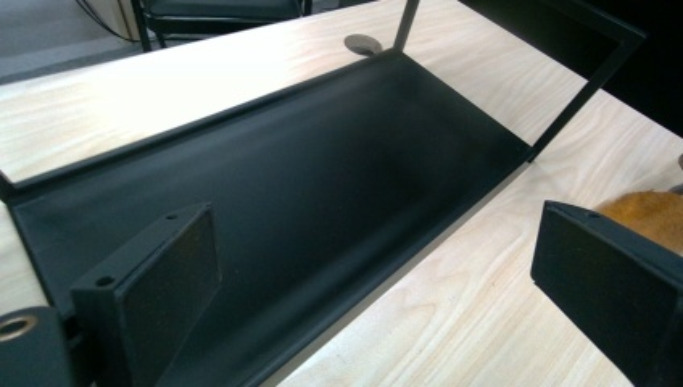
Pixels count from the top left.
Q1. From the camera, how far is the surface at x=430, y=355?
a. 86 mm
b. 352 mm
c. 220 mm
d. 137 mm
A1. c

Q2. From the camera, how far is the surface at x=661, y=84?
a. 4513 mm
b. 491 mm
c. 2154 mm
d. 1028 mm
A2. b

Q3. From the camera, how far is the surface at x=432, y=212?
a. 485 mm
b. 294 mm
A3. b

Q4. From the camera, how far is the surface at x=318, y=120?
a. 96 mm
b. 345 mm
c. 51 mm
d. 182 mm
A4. b

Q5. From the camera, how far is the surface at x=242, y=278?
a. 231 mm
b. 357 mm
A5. a

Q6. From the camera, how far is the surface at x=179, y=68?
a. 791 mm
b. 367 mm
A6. b

